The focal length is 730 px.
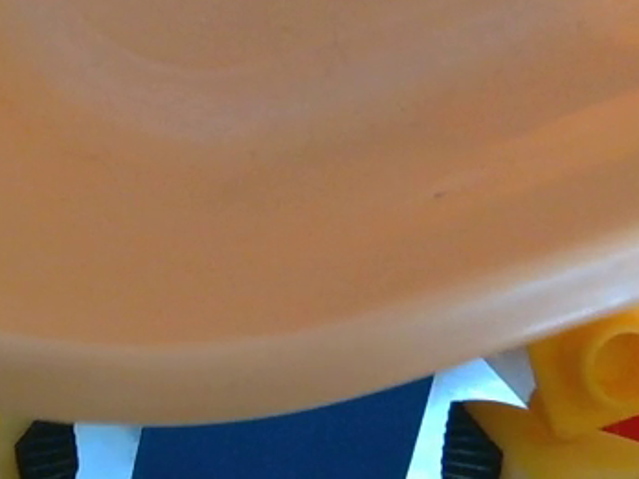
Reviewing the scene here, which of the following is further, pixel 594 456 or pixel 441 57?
pixel 441 57

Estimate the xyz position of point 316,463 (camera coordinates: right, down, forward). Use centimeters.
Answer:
(0.0, 2.5, 8.3)

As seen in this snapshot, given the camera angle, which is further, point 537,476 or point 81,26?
point 81,26

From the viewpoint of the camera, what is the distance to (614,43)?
0.369 ft

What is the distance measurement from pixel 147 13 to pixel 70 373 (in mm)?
69

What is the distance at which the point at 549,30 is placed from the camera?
0.11 m

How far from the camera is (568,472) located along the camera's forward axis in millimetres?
75

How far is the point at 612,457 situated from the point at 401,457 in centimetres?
2.3

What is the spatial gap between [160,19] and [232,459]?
0.06 meters

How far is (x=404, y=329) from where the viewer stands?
51 millimetres

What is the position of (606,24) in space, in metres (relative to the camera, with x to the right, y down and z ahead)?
(0.044, -0.033, 0.112)

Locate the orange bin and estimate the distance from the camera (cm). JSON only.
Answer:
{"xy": [230, 90], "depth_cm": 10.7}

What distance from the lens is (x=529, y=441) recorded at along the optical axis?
81 millimetres

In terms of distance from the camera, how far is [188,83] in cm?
10.5

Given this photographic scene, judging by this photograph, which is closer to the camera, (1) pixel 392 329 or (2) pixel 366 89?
(1) pixel 392 329

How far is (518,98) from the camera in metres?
0.11

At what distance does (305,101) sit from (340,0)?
0.63 inches

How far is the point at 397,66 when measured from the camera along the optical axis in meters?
0.11
